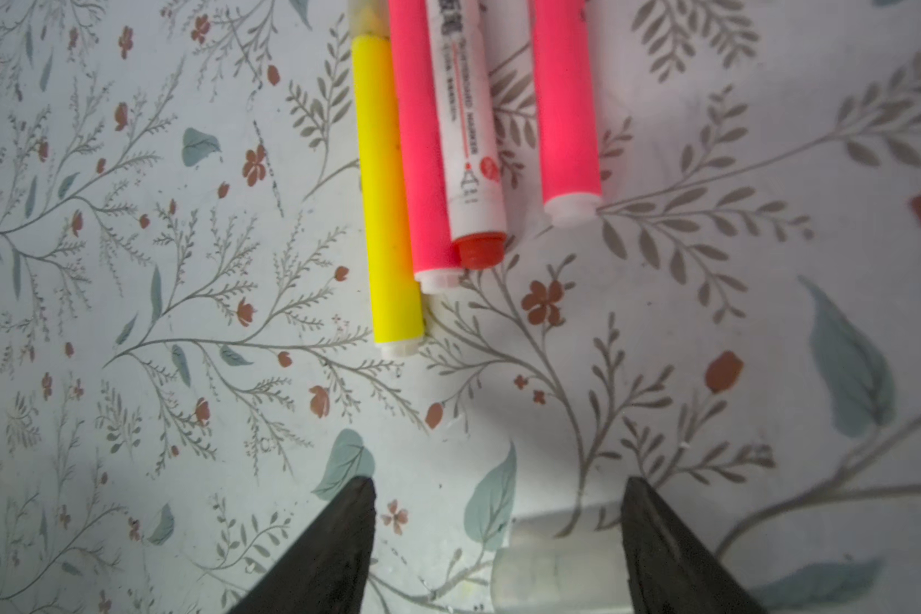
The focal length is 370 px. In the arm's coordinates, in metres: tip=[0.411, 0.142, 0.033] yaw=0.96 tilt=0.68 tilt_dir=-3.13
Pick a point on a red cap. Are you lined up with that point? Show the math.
Red cap: at (481, 249)
Going straight down, the gripper lands at: (519, 472)
Error right in the picture: about -0.005 m
Error up in the picture: about 0.061 m
Picture right, in the arm's axes = (cos(yaw), sin(yaw)) = (cos(0.96), sin(0.96)) = (0.574, 0.819)
Picture up, in the arm's axes = (-sin(yaw), cos(yaw)) = (-0.819, 0.574)
Move = error right * picture right + error up * picture up = -0.005 * (0.574, 0.819) + 0.061 * (-0.819, 0.574) = (-0.053, 0.031) m
New position = tip + move = (0.411, 0.142) + (-0.053, 0.031) = (0.358, 0.173) m
Length of the move = sqrt((-0.053)^2 + 0.031^2) = 0.061 m
Lined up (within 0.02 m)? 0.061 >= 0.02, so no
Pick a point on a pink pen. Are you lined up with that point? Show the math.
Pink pen: at (566, 129)
Going straight down, the gripper lands at: (519, 472)
Error right in the picture: about 0.020 m
Error up in the picture: about 0.087 m
Picture right, in the arm's axes = (cos(yaw), sin(yaw)) = (cos(0.96), sin(0.96)) = (0.574, 0.819)
Picture up, in the arm's axes = (-sin(yaw), cos(yaw)) = (-0.819, 0.574)
Move = error right * picture right + error up * picture up = 0.020 * (0.574, 0.819) + 0.087 * (-0.819, 0.574) = (-0.060, 0.066) m
New position = tip + move = (0.411, 0.142) + (-0.060, 0.066) = (0.351, 0.208) m
Length of the move = sqrt((-0.060)^2 + 0.066^2) = 0.089 m
Lined up (within 0.02 m)? 0.089 >= 0.02, so no
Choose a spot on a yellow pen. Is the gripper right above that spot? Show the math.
Yellow pen: at (393, 286)
Going straight down, the gripper lands at: (519, 472)
Error right in the picture: about -0.036 m
Error up in the picture: about 0.052 m
Picture right, in the arm's axes = (cos(yaw), sin(yaw)) = (cos(0.96), sin(0.96)) = (0.574, 0.819)
Picture up, in the arm's axes = (-sin(yaw), cos(yaw)) = (-0.819, 0.574)
Move = error right * picture right + error up * picture up = -0.036 * (0.574, 0.819) + 0.052 * (-0.819, 0.574) = (-0.063, 0.000) m
New position = tip + move = (0.411, 0.142) + (-0.063, 0.000) = (0.348, 0.142) m
Length of the move = sqrt((-0.063)^2 + 0.000^2) = 0.063 m
Lined up (within 0.02 m)? 0.063 >= 0.02, so no
